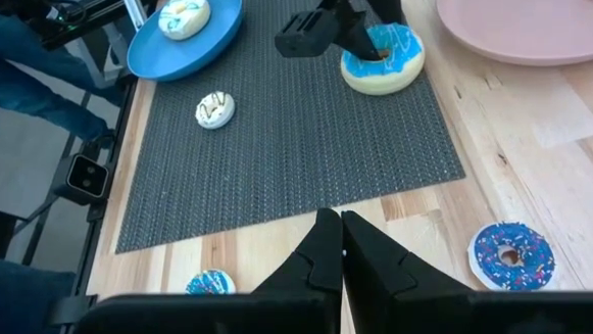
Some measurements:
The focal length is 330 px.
> From this vantage point, how far off is the purple donut seen at x=508, y=254? Answer in metres.
0.211 m.
> How far off is point x=425, y=153 from whoever took this picture? Answer in metres.
It's roughly 0.284 m from the lens.
> Calculate the distance from the purple donut seen at x=508, y=254 to point x=188, y=132. Answer in metres.
They're about 0.357 m apart.
> What is the depth value of point x=37, y=252? Answer in metres.
Looks like 1.722 m.
> Is point x=253, y=132 further away from the camera than point x=196, y=65? Write 1 for yes and 0 for no.
0
